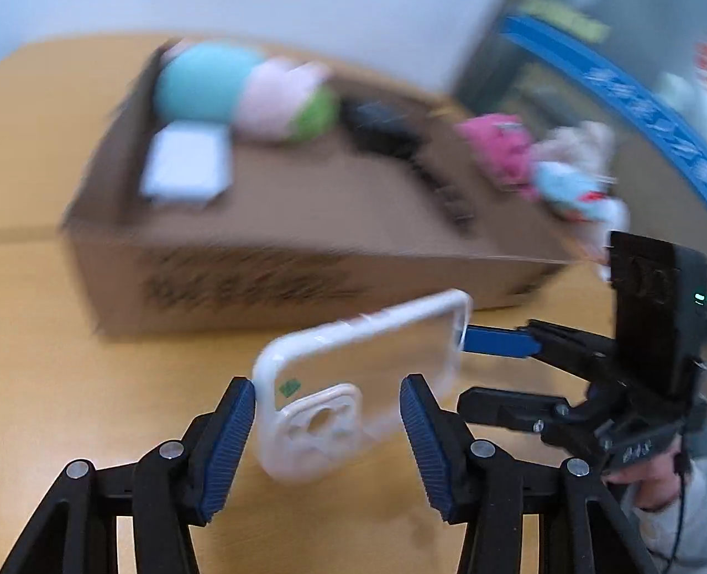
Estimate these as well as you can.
**How far back from the lens is the shallow cardboard box at (x=240, y=270) in mm? Leave out the unit.**
169

**Which of the surface at (x=131, y=279) and the teal-pink-green plush at (x=245, y=93) is at the front, depth-wise?**
surface at (x=131, y=279)

**distance camera the surface at (x=100, y=328)
(in mm) Leave out the unit.**
166

**How far from the camera would you say the surface at (x=551, y=110) is in mm? Leave out the unit.**
830

